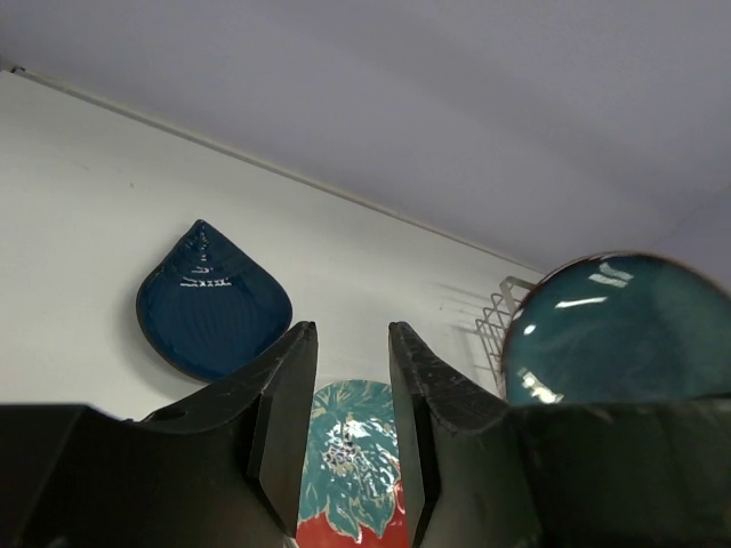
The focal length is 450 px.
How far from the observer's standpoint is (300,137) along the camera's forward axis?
2.385 feet

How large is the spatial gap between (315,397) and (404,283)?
0.295 metres

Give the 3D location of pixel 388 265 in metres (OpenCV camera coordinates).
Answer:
(0.032, -0.024, 0.706)

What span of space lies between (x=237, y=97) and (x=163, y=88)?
104 millimetres

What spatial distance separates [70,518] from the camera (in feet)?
0.114

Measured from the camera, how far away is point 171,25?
1.925ft

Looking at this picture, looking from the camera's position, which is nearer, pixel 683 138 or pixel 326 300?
pixel 326 300

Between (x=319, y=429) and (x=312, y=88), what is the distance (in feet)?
1.626

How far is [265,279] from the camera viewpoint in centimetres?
51.4

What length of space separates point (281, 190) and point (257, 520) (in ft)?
2.137

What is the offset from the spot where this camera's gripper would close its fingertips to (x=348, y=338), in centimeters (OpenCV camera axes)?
(-1.9, 5.6, 40.7)

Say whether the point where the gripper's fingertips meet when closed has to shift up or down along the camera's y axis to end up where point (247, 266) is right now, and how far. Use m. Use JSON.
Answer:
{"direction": "up", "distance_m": 0.032}

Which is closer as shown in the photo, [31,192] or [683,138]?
[31,192]

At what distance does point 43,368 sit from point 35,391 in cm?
2.1

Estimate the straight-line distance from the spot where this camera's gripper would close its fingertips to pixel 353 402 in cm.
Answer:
33.5

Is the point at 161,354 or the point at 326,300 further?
the point at 326,300

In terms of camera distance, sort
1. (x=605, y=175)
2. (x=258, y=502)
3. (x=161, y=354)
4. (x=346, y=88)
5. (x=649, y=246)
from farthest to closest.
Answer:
(x=649, y=246) > (x=605, y=175) > (x=346, y=88) > (x=161, y=354) > (x=258, y=502)

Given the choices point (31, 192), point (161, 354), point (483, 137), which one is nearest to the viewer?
point (161, 354)

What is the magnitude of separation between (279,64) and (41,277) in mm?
422

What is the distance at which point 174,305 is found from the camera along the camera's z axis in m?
0.433

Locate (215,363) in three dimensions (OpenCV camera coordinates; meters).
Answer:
(-0.144, 0.078, 0.419)

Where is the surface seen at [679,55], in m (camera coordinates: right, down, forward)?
(0.474, -0.344, 0.676)

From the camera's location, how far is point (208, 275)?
476mm

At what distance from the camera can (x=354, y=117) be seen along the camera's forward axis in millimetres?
710

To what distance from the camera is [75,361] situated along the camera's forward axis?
0.378 meters

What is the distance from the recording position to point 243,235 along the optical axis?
0.583 meters

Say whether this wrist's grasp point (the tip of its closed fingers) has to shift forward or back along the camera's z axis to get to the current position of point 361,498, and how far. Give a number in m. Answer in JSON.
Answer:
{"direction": "forward", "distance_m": 0.263}
